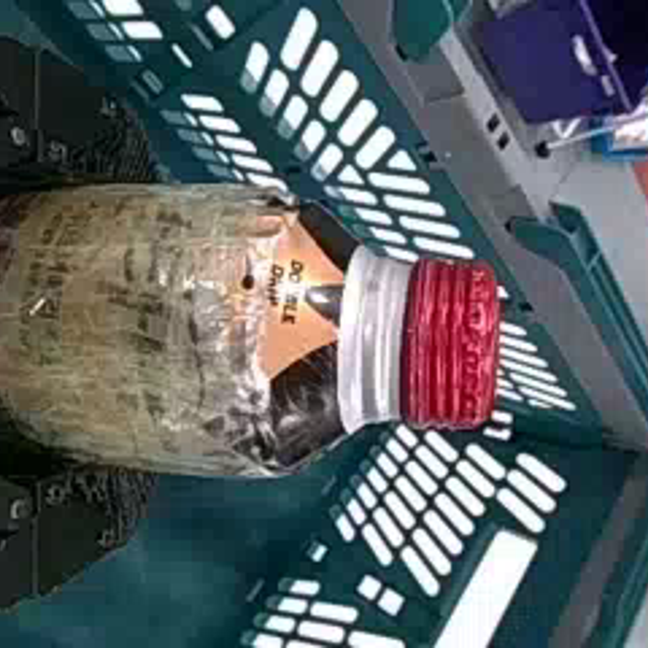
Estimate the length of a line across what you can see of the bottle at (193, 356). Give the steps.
Actual span ≈ 6.7 cm
Edges: (193, 187), (193, 473)
Apparent span = 473 - 187 = 286 px
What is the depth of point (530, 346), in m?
0.314
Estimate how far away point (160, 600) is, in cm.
39.1
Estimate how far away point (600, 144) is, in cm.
206.1
